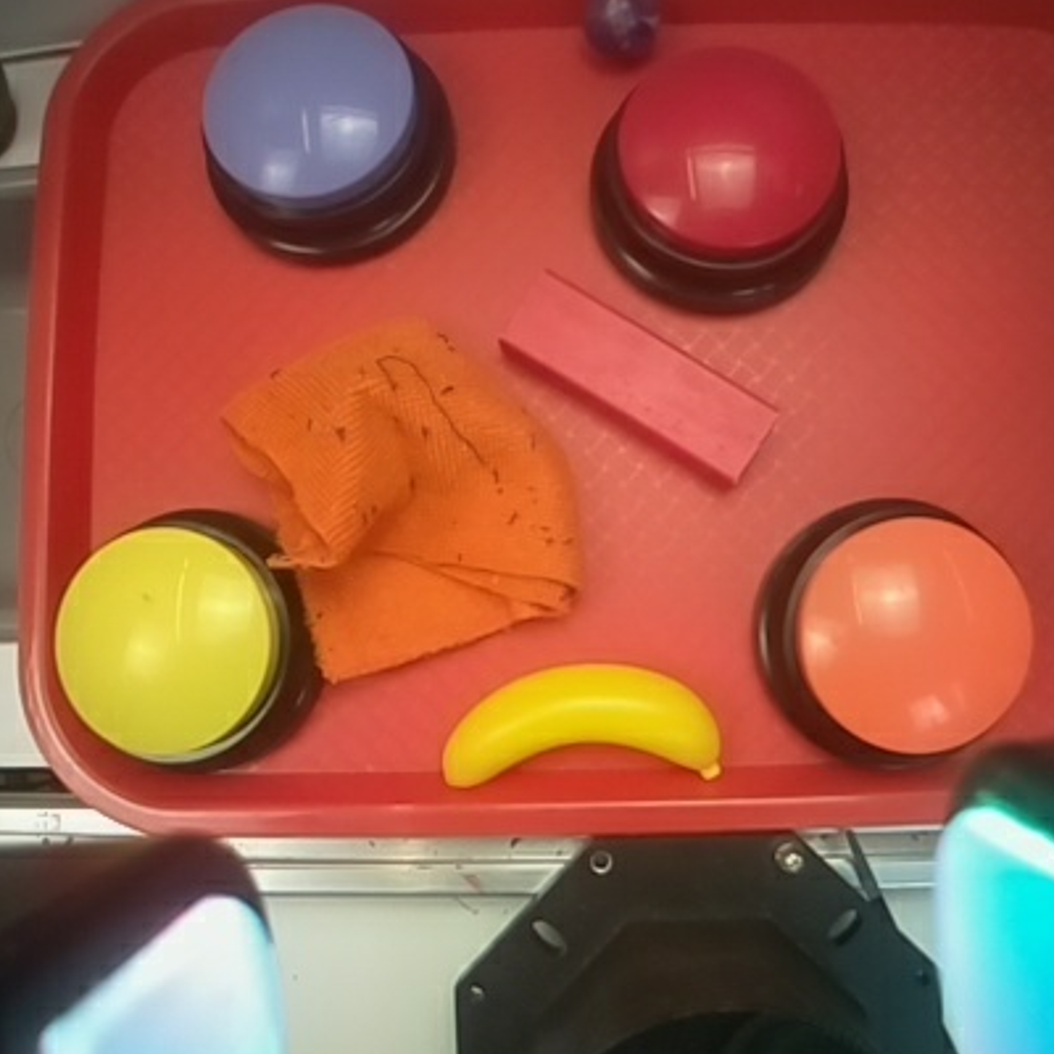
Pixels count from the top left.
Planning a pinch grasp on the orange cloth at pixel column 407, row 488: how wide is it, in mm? 91 millimeters
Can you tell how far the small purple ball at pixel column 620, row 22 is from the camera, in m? 0.30 meters
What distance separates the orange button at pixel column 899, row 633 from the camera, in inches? 11 inches
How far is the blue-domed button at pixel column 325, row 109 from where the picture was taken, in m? 0.28 meters
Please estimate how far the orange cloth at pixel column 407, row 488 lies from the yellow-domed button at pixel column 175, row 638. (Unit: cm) 8 centimeters
